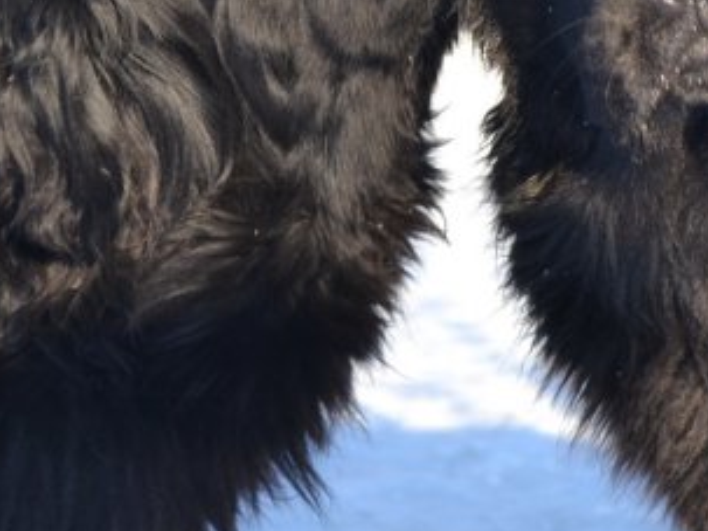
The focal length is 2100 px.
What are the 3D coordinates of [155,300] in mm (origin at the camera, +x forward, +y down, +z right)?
(3456, 56, -320)

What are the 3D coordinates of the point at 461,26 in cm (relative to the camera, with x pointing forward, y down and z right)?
(350, -40, 18)

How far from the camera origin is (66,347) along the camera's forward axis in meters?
3.43

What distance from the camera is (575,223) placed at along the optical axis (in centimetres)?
325

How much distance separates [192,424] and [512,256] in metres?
0.58

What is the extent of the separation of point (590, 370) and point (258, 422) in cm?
55

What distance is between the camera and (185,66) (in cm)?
346

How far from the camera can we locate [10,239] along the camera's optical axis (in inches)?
135

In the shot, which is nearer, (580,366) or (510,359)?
(580,366)

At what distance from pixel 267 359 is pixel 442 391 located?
3116mm

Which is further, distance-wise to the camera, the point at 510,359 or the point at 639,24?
the point at 510,359

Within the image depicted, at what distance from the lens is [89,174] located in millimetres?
3414

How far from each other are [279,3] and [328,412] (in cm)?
69

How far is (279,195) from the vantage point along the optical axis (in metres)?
3.49

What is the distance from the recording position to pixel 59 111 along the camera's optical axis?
11.1ft

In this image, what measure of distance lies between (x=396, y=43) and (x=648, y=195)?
52 centimetres

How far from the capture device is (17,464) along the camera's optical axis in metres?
3.41

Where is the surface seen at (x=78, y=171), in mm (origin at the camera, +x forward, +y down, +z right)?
(3407, -151, -439)

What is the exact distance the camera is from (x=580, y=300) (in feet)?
10.9

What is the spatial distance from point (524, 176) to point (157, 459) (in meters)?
0.74
